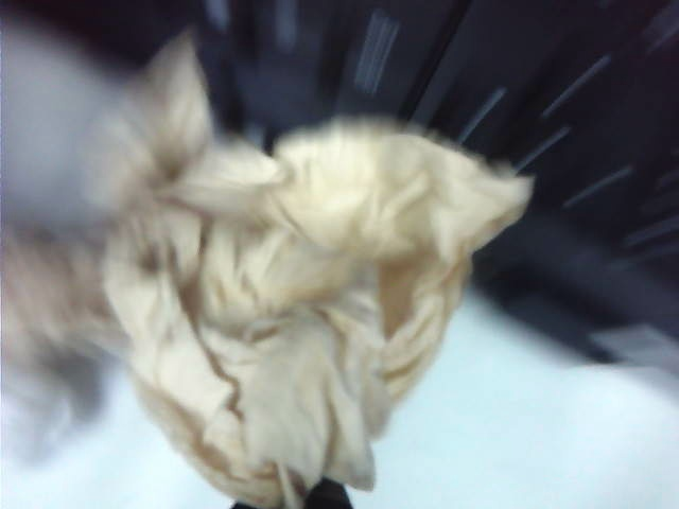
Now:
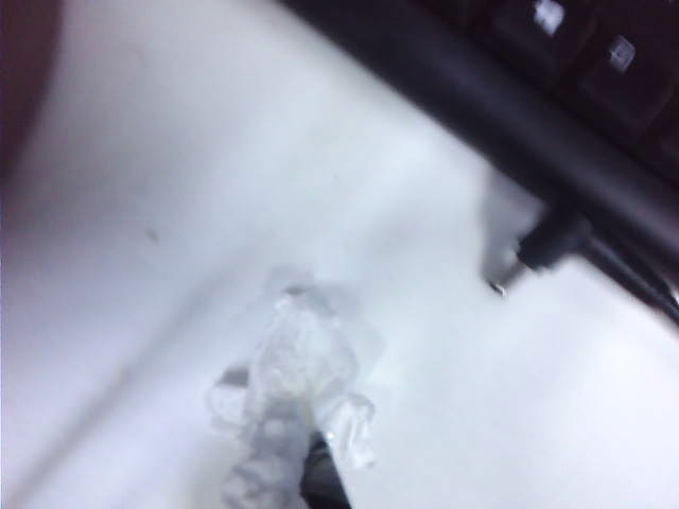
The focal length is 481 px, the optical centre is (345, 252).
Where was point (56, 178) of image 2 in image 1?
out of view
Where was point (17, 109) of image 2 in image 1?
out of view
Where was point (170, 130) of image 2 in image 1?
out of view
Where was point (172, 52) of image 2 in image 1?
out of view
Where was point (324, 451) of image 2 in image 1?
on the gripper
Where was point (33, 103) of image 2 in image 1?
out of view
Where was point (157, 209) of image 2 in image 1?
out of view
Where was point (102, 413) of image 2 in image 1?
out of view
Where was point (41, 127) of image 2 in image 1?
out of view
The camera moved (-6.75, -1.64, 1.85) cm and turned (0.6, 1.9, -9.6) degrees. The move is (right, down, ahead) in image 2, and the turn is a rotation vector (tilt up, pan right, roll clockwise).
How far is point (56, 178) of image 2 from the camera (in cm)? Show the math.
Match in image 1: out of view, so can't triangulate
Depth by eye ≈ 10.9 cm
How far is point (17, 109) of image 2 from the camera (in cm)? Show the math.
Match in image 1: out of view, so can't triangulate
Depth by eye ≈ 10.8 cm
